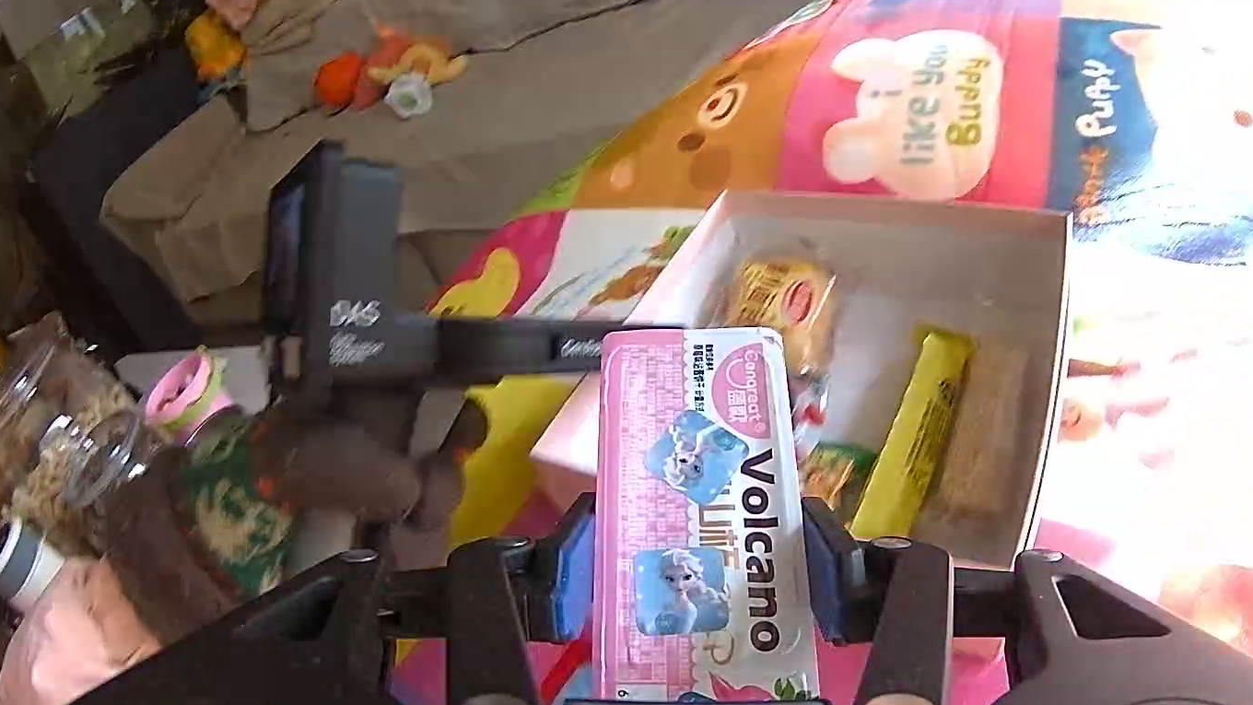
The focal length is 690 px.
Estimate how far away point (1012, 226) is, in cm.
31.6
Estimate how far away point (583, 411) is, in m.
0.31
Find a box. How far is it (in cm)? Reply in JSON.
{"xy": [982, 272], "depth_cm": 34.0}
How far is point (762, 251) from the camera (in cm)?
40.3
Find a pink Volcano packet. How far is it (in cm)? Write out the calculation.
Pixel: (700, 551)
Opposite edges: (598, 515), (801, 515)
Size in the image = 801 - 598 = 203 px
Real size ~ 3.8 cm
Depth = focal length * real size / size in the image = 690 * 3.8 / 203 = 12.9 cm
